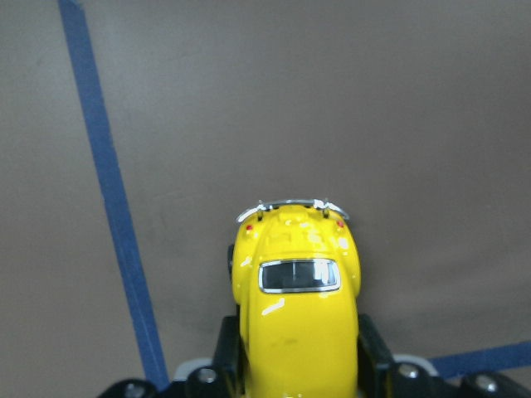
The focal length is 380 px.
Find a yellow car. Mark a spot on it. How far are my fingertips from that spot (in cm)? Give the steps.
Where the fingertips would meet: at (296, 340), depth ~ 16.0 cm
Yellow car: at (295, 263), depth ~ 12.9 cm
Forward = object depth - fingertip depth = 12.9 - 16.0 = -3.1 cm
Right of the fingertips ~ -0.2 cm
Down from the fingertips ~ -3.8 cm
Distance = sqrt(forward**2 + right**2 + down**2) = sqrt((-3.1)**2 + (-0.2)**2 + (-3.8)**2) = 4.9 cm
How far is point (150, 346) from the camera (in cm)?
16.6
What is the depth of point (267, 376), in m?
0.12
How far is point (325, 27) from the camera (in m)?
0.15
